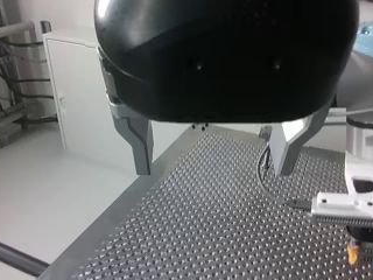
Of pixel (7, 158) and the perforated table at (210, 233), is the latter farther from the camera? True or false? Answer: false
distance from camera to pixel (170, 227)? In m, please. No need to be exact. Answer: 0.66 m from the camera.
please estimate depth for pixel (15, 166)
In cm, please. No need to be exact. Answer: 203 cm from the camera.
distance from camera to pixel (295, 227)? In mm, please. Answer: Looks like 674 mm.
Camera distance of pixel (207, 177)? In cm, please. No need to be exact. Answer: Roughly 81 cm from the viewpoint.
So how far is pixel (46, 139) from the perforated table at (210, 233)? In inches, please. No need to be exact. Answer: Straight line: 75 in.
